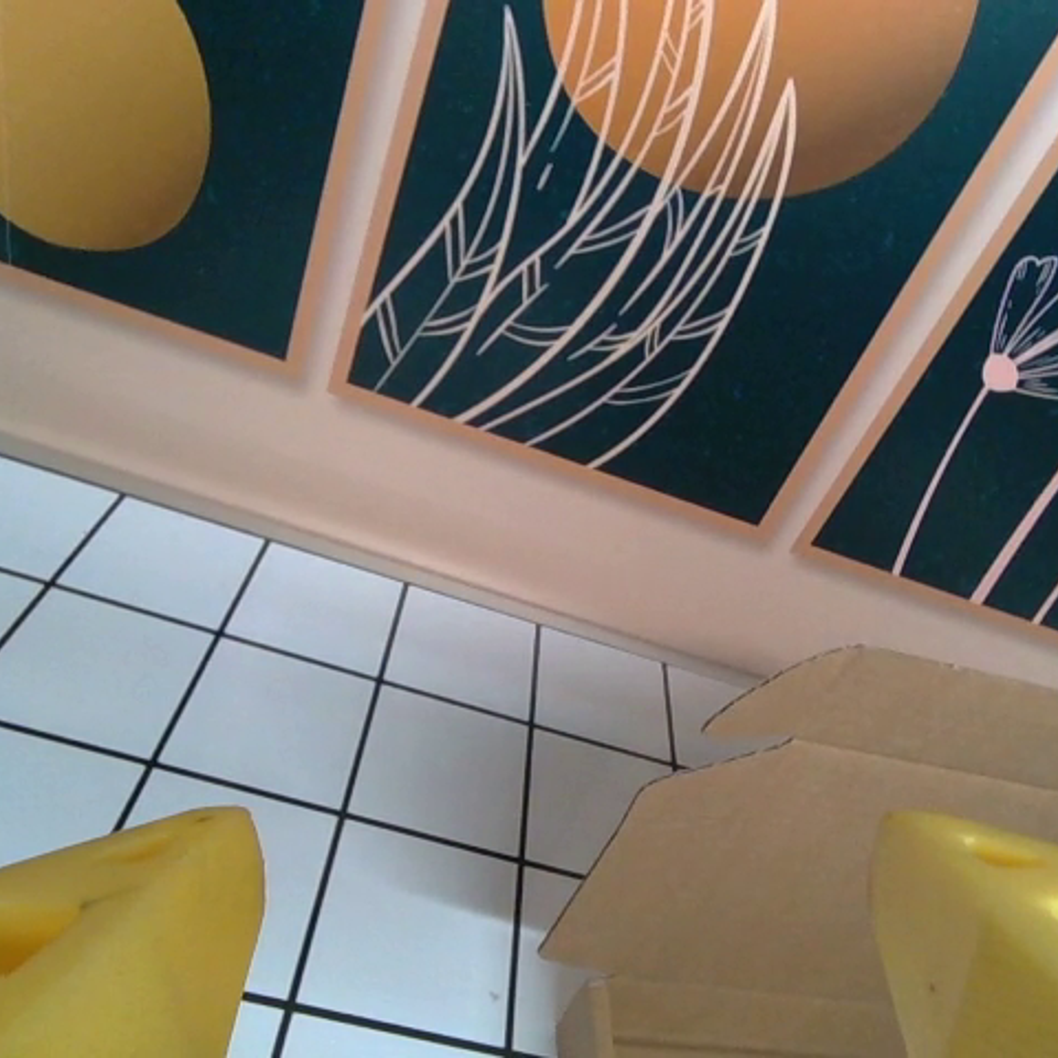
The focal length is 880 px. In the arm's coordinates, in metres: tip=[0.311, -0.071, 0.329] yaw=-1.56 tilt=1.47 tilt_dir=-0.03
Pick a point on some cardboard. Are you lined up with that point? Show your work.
Cardboard: at (726, 887)
Where the gripper would land if it went straight down: below the picture
Gap right in the picture ≈ 0.146 m
Gap up in the picture ≈ 0.156 m
Picture right, in the arm's axes = (cos(yaw), sin(yaw)) = (cos(-1.56), sin(-1.56)) = (0.011, -1.000)
Picture up, in the arm's axes = (-sin(yaw), cos(yaw)) = (1.000, 0.011)
Move = gap right × picture right + gap up × picture up = 0.146 × (0.011, -1.000) + 0.156 × (1.000, 0.011) = (0.158, -0.144) m
New position = tip + move = (0.311, -0.071) + (0.158, -0.144) = (0.469, -0.215) m
Length of the move = √(0.158² + (-0.144)²) = 0.214 m
Lined up (within 0.02 m)? 0.214 ≥ 0.02, so no
